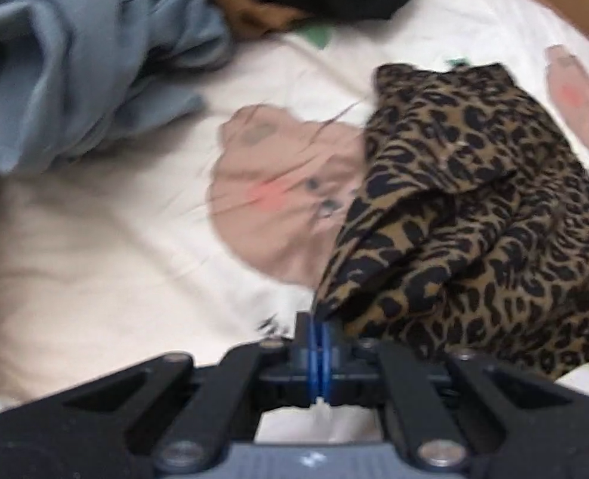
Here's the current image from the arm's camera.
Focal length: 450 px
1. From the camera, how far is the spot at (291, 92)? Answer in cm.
about 43.5 centimeters
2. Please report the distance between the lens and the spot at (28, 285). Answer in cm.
about 31.0 centimeters
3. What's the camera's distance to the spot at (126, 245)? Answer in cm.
about 34.1 centimeters
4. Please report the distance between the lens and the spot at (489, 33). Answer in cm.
about 54.5 centimeters
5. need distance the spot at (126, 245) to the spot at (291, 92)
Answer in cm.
about 22.4 centimeters
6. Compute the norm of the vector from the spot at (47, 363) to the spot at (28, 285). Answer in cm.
about 6.5 centimeters
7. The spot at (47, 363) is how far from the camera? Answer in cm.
about 29.4 centimeters
